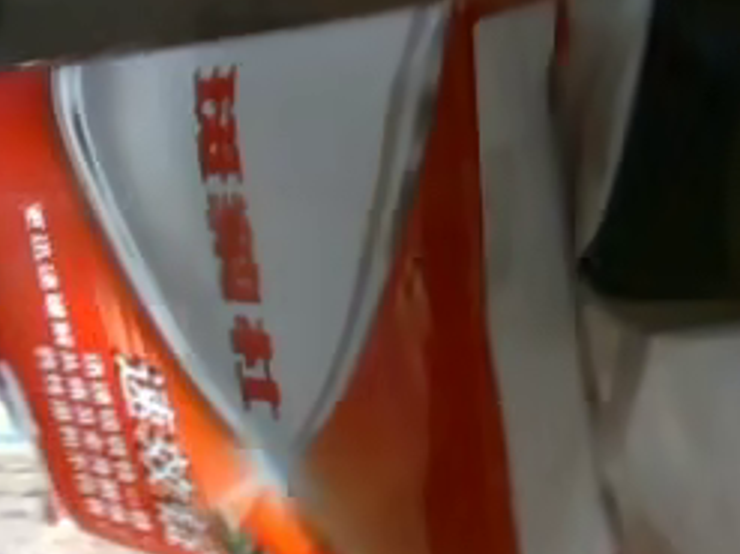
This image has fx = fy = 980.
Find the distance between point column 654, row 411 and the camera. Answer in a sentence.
Point column 654, row 411 is at a depth of 0.187 m.

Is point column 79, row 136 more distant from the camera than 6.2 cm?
Yes.

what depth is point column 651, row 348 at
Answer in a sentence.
The z-distance from the camera to point column 651, row 348 is 0.183 m.

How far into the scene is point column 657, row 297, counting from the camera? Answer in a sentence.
Along the camera's viewing axis, point column 657, row 297 is 0.116 m out.

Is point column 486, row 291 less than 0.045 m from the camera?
No.

